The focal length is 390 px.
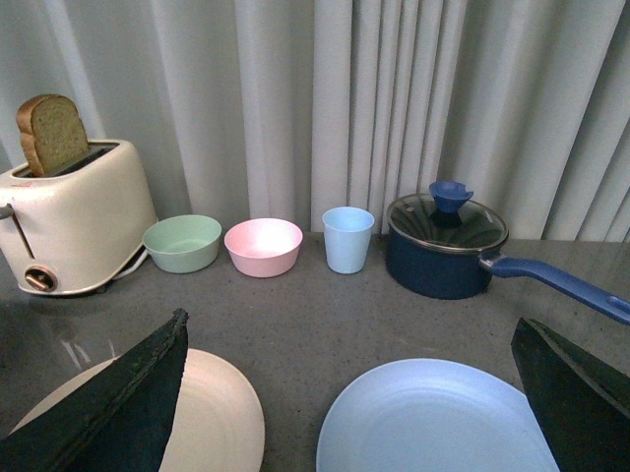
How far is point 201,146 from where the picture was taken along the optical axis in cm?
62.3

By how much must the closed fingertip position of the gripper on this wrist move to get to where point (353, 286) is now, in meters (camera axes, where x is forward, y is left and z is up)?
(0.458, -0.047, -0.043)

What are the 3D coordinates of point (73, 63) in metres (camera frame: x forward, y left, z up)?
(0.555, 0.346, 0.254)

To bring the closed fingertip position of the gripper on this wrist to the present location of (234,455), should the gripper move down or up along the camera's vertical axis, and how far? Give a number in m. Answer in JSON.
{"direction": "down", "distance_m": 0.160}

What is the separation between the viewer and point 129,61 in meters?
0.58

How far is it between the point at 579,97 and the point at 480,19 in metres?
0.17

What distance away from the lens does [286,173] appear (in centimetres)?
63.4

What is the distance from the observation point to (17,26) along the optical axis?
55.3 centimetres

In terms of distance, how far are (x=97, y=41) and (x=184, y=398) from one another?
50.5 centimetres

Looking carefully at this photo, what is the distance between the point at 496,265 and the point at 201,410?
0.38 metres

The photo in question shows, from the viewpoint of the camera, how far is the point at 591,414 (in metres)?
0.07

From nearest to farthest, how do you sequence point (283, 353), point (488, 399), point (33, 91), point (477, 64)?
point (488, 399) < point (283, 353) < point (477, 64) < point (33, 91)

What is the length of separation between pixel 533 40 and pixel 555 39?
0.132 ft

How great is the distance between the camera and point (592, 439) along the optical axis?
0.07 meters

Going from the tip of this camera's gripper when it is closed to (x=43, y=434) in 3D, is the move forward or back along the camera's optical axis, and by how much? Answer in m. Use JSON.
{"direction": "back", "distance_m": 0.040}

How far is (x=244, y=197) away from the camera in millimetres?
687

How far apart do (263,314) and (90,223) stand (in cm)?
25.0

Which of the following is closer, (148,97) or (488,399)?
(488,399)

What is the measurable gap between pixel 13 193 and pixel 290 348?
1.204 feet

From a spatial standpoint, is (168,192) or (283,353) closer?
(283,353)

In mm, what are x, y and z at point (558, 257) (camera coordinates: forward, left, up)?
(630, -394, -27)

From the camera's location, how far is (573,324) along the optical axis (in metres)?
0.49

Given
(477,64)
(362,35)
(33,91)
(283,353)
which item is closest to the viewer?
(283,353)

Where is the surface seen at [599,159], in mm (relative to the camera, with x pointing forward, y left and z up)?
(580, -425, 121)

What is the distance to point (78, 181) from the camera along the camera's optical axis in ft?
1.57

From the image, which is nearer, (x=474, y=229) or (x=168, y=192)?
(x=474, y=229)

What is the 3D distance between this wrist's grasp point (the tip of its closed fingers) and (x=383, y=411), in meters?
0.32
